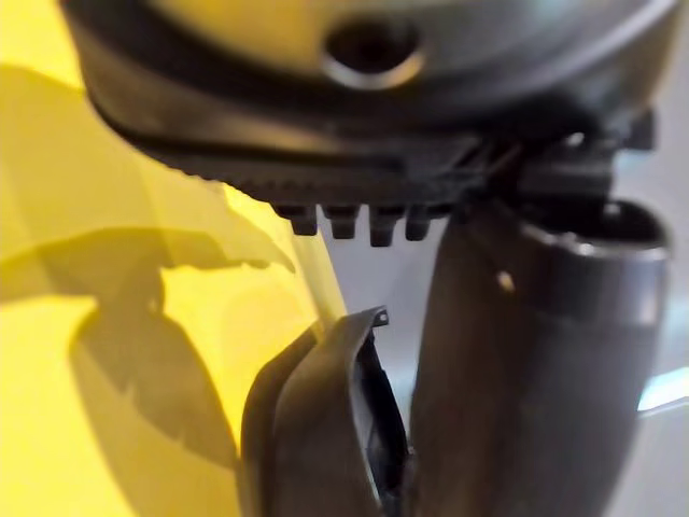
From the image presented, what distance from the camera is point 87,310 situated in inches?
3.04

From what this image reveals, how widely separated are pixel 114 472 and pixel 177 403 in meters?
0.02

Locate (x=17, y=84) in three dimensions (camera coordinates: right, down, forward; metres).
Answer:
(-0.079, -0.045, 0.072)

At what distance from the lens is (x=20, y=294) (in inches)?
2.58

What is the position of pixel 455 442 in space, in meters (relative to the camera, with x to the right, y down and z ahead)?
(0.018, 0.031, 0.061)

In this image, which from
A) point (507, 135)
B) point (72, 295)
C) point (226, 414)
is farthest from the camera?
point (226, 414)

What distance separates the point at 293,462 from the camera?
0.386 ft

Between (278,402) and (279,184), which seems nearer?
(279,184)

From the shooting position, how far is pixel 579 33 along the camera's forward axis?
38 mm

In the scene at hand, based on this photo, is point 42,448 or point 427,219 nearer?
point 42,448

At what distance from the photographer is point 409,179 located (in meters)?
0.06

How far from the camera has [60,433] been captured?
0.217ft

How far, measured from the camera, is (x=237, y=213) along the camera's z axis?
0.533 ft

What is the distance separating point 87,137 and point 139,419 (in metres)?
0.08

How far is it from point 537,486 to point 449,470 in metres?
0.02

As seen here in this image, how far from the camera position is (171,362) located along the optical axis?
0.09 metres

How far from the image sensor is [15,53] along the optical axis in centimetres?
7.3

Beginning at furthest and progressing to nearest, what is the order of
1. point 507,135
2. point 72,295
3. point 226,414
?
point 226,414 → point 72,295 → point 507,135

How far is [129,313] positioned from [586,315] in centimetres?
10.2

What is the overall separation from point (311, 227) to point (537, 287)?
8.4 centimetres

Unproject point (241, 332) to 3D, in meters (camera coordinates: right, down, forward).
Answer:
(-0.048, 0.023, 0.134)

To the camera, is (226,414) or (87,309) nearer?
(87,309)

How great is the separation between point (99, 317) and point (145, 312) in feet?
0.04
